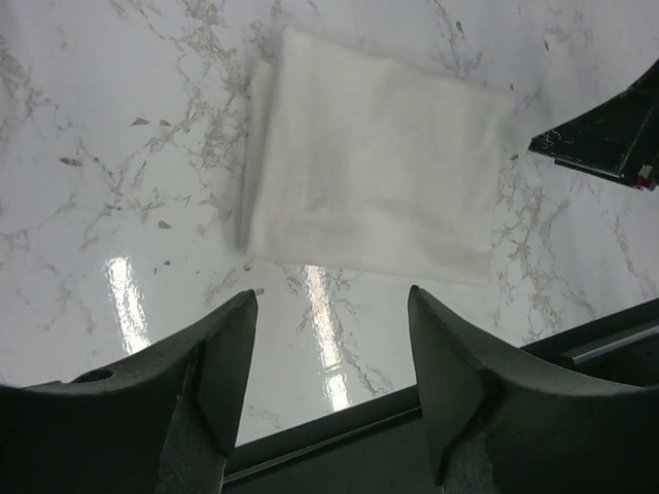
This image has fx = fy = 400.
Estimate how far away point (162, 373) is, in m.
0.074
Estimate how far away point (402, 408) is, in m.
0.436
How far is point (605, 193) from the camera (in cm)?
53.2
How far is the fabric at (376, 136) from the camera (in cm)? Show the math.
Actual size ≈ 21.2 cm
Opposite edges: (356, 269), (388, 59)
Size in the image = √((388 − 356)² + (269 − 59)²) = 212 px
Distance from the camera = focal length × actual size ÷ size in the image = 400 × 21.2 ÷ 212 = 40.0 cm
